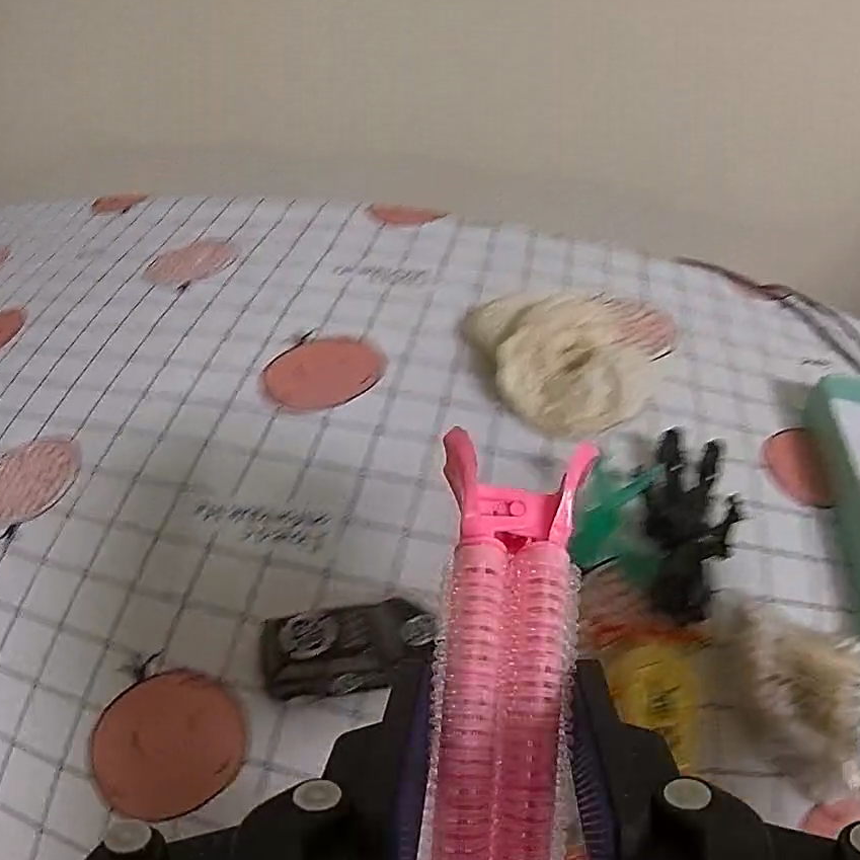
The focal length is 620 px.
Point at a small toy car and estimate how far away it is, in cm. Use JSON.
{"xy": [323, 653], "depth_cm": 21.3}
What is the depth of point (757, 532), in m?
0.303
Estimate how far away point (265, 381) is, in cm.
33.0
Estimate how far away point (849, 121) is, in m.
0.374
